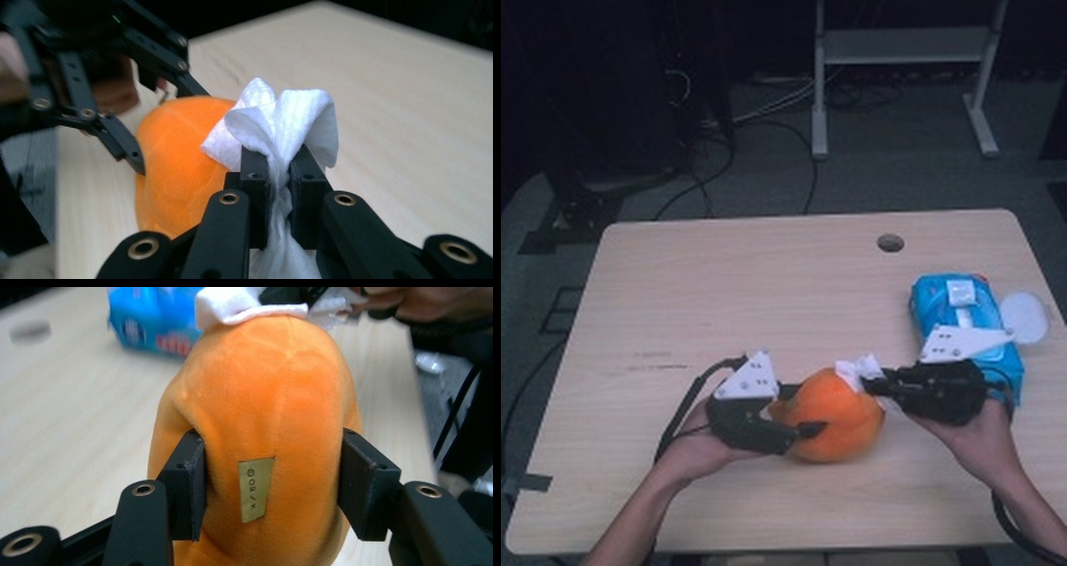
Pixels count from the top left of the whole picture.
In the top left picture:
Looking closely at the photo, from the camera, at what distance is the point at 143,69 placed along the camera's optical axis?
0.628 feet

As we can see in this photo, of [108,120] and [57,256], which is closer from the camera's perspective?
[108,120]

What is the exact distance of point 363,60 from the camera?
1.331 feet

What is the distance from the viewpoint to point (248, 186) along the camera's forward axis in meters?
0.074

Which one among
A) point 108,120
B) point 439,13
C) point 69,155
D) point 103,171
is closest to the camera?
point 108,120

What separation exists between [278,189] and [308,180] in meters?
0.015

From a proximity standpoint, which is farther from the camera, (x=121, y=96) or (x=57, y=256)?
(x=57, y=256)

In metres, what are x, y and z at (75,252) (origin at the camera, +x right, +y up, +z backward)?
(-0.150, -0.100, -0.220)

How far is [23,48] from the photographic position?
0.479 feet

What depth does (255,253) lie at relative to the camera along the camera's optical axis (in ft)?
0.263

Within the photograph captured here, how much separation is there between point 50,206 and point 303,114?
4.493 feet

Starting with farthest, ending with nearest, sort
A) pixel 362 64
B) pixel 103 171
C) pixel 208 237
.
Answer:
pixel 362 64, pixel 103 171, pixel 208 237

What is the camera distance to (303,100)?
0.095 m

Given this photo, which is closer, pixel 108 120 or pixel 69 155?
pixel 108 120

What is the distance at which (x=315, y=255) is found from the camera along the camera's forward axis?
7.9 cm

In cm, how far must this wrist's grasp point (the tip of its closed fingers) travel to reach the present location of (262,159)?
2.7

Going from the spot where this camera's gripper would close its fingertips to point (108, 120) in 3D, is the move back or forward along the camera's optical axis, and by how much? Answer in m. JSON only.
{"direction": "forward", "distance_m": 0.031}

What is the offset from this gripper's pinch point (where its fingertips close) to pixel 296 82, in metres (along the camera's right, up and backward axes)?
(0.067, 0.090, -0.263)

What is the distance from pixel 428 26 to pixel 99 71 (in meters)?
1.686

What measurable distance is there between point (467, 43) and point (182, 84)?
176.4cm

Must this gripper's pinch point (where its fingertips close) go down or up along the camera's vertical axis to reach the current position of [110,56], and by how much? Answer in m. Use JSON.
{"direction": "up", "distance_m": 0.065}

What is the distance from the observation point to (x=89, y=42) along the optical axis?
0.165 metres

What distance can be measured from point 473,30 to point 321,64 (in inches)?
57.47

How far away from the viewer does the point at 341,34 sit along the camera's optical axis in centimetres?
48.1

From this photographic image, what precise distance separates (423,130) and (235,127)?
0.276 meters

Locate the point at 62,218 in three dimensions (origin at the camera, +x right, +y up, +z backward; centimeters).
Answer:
(-18.1, -7.8, -24.7)

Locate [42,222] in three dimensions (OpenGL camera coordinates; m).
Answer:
(-0.849, -0.347, -1.044)
